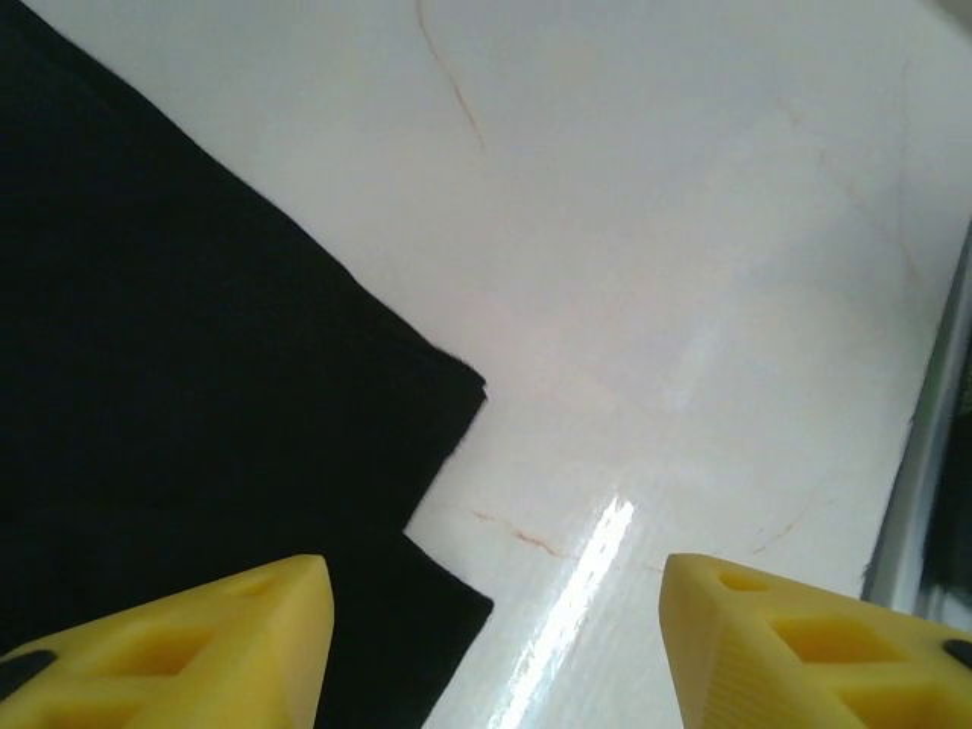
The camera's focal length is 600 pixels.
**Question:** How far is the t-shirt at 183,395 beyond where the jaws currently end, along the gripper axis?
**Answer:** Approximately 2.9 inches

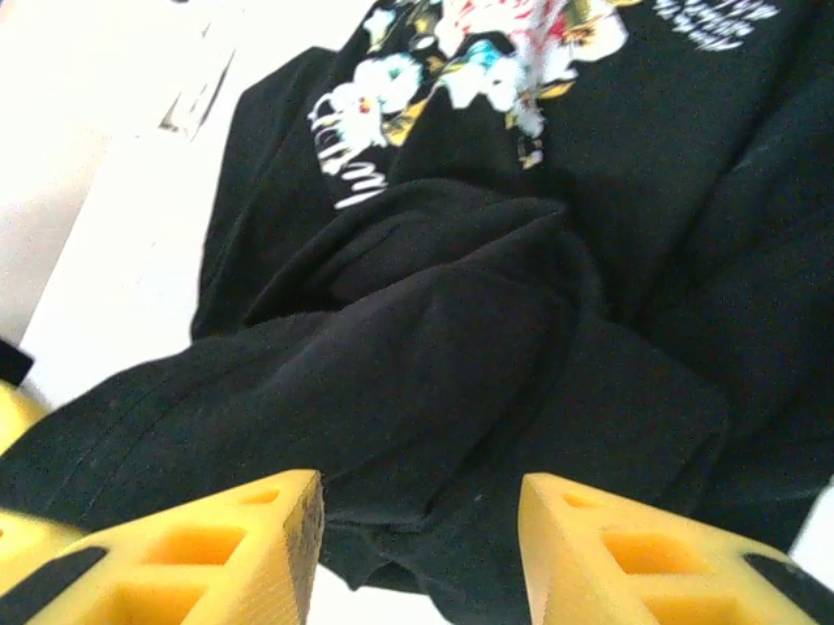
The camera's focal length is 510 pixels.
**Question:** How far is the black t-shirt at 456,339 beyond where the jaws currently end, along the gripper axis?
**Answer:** Approximately 2.4 inches

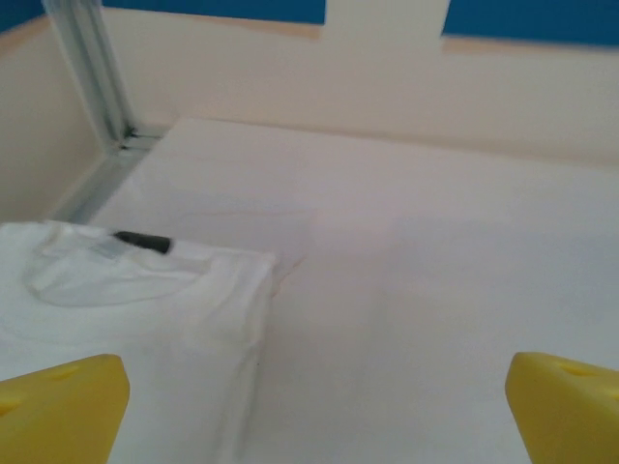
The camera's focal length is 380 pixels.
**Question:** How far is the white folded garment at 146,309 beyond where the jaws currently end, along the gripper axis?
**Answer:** Approximately 4.8 inches

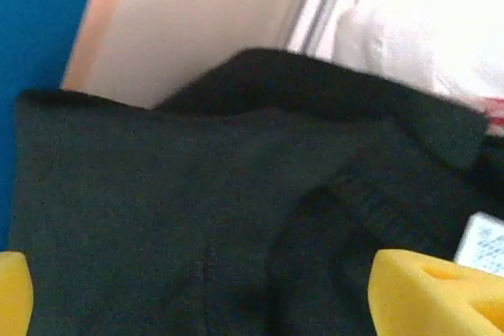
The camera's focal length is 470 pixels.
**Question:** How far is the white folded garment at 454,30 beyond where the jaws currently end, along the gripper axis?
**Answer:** Approximately 4.1 inches

